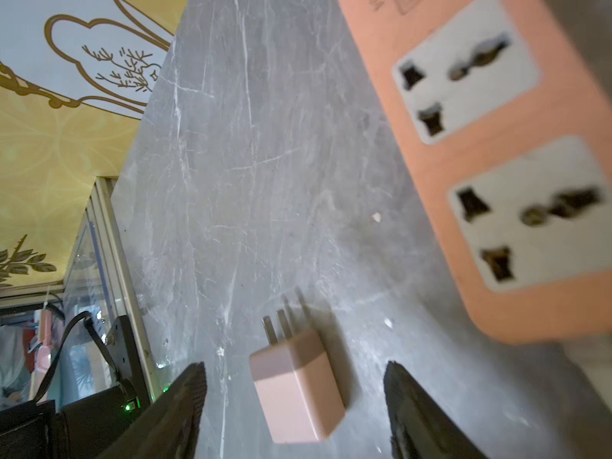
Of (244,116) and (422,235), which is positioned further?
(244,116)

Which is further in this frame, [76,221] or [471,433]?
[76,221]

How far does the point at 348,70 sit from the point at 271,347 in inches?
5.78

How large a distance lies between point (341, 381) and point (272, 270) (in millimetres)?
72

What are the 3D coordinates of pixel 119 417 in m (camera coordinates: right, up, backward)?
(-0.193, -0.181, -0.251)

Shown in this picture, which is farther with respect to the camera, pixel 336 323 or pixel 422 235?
pixel 336 323

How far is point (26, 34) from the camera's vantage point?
0.23m

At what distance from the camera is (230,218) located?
19.8cm

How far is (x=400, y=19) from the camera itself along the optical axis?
9.6cm

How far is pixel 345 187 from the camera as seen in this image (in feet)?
0.46

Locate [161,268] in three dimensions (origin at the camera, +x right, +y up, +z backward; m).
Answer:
(-0.153, -0.039, -0.262)

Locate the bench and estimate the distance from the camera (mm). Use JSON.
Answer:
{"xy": [252, 158], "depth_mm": 184}

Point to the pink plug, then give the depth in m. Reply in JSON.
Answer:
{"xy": [296, 392], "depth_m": 0.128}

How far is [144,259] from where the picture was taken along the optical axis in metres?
0.29

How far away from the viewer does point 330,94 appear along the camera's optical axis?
148 millimetres

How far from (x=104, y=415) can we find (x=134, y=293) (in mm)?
121

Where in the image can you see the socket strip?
[503, 167]

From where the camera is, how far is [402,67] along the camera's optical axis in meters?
0.10

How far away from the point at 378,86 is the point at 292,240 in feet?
0.30

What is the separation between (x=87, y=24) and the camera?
0.810 feet
